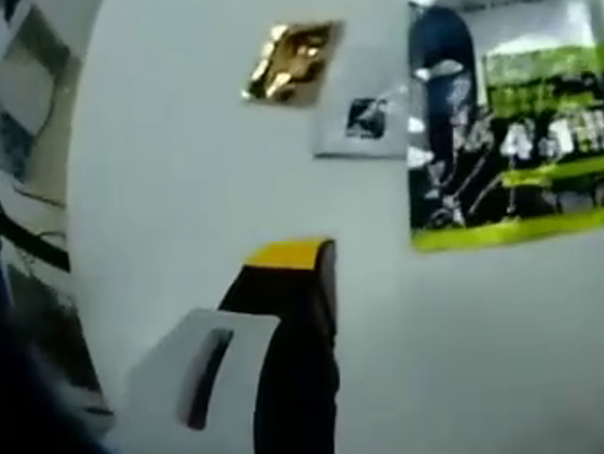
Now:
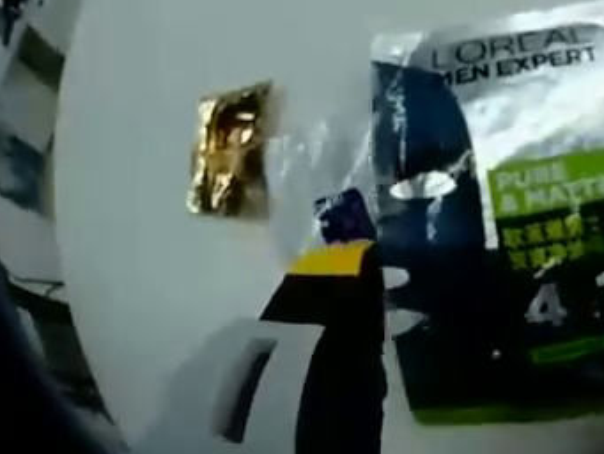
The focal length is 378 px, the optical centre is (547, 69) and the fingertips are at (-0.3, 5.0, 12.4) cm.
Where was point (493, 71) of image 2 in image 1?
[488, 5]
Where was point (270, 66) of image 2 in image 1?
[322, 5]
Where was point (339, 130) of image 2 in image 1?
[383, 46]
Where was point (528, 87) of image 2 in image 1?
[510, 14]
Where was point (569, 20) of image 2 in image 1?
out of view
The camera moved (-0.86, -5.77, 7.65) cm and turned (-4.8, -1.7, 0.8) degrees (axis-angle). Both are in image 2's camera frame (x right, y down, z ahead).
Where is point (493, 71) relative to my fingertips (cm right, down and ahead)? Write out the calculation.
Same point in image 1: (488, 5)
Lens distortion: small
With the camera's turn undone = (488, 5) rotated by (4.8, 1.7, -0.8) degrees = (497, -27)
Parallax in y = -27 − 71 = -98 px
Pixels from centre = -27 − 69 = -96 px
Depth = (focal length × move down − pixels from centre × move ahead) / parallax = (378 × (-5.77) − (-96) × 7.65) / (-98) = (-2181.06 − (-734.4)) / (-98) = -1446.66 / (-98) = 14.8 cm
Right of the camera = (x − centre x) × depth / focal length = (493 − 547) × 14.8 / 378 = -2.1 cm
Down from the camera = (y − centre y) × depth / focal length = (71 − 69) × 14.8 / 378 = 0.1 cm
From the fingertips = (right, down, depth) − fingertips = (-2.1, 0.1, 14.8) − (-0.3, 5.0, 12.4) = (-1.8, -4.9, 2.4) cm
Is that point where the fingertips would close? no
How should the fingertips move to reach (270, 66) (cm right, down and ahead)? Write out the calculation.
Same point in image 1: (322, 5)
Lens distortion: too large to triangulate
Depth by eye ≈ 15.3 cm
Right of the camera ≈ -14.0 cm
Down from the camera ≈ -0.2 cm
From the fingertips = (right, down, depth) − fingertips = (-14.0, -0.2, 15.3) − (-0.3, 5.0, 12.4) = (-13.7, -5.2, 2.9) cm
Is that point where the fingertips would close? no
